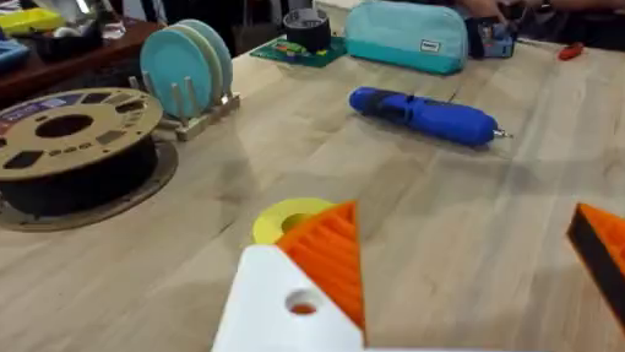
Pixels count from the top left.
Any idea how wide the blue screwdriver is, in centimeters? Digits only.
4.2
distance from camera to the blue screwdriver, in centimeters? Digits only.
54.6
Length of the blue screwdriver (longest side), in centimeters? Digits only.
21.9
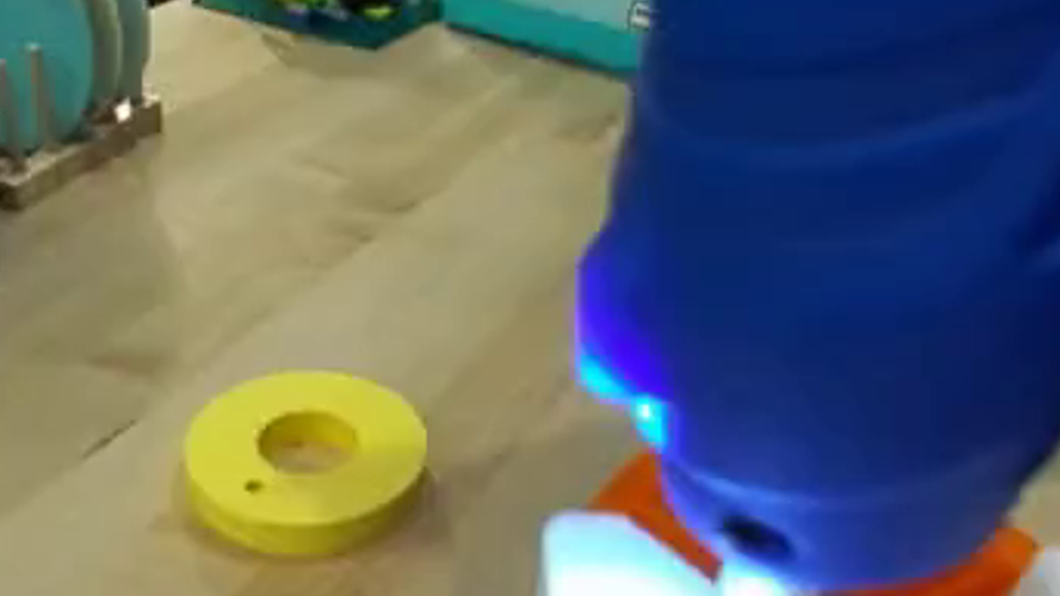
Any idea how wide the yellow disc at (304,443) is, in centimeters? Digits only.
8.3
distance from camera to the yellow disc at (304,443), in centimeters? Digits only.
43.2
